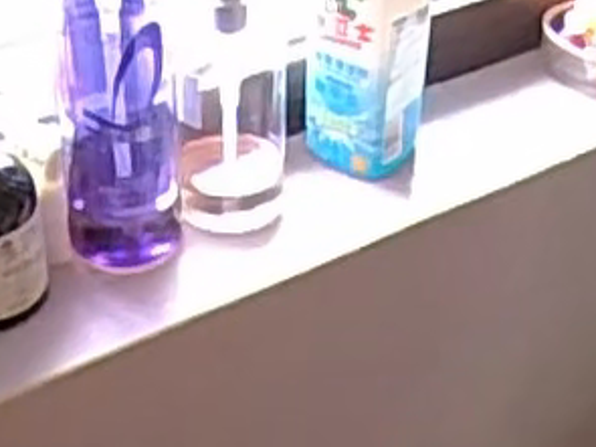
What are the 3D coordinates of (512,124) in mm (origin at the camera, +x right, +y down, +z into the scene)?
(150, -69, 907)

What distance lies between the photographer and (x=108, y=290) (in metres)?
0.76

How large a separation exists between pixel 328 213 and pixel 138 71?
0.17m

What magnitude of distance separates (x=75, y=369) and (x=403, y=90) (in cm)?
27.0

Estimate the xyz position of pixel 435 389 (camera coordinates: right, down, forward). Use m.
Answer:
(0.101, 0.122, 0.965)

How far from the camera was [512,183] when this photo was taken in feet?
2.81

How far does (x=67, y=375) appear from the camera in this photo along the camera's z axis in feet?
2.34

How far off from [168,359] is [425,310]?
0.690 ft

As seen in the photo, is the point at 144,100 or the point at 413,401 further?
the point at 413,401

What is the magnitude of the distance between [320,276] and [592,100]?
0.27 meters

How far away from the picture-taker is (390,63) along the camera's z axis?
0.80 metres

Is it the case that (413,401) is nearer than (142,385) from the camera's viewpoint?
No

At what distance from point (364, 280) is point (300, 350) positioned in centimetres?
6.7

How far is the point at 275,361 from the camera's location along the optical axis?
2.780 feet

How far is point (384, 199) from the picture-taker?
0.83m

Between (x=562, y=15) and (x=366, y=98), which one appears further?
(x=562, y=15)

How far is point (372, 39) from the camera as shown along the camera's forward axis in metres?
0.79

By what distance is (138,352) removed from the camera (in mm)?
742

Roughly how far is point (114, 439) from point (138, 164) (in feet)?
0.57

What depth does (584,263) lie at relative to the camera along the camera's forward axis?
3.159 feet

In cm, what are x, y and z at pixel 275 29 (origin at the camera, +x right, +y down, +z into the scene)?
(-2.4, -20.9, 140.3)
